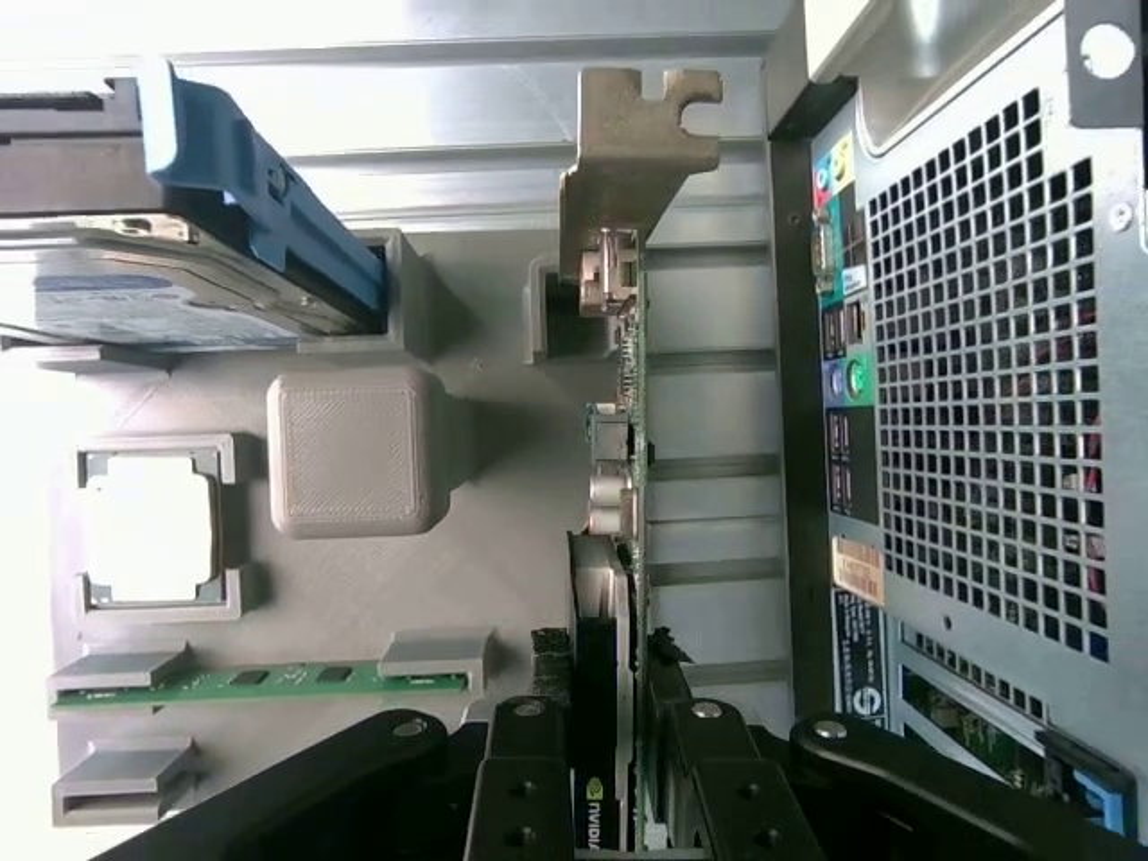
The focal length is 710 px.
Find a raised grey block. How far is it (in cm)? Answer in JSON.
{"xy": [356, 454], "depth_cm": 11.9}
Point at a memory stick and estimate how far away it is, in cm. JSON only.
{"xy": [253, 682], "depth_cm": 24.2}
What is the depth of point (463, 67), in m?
0.264
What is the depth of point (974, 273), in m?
0.163
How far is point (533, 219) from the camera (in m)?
0.266
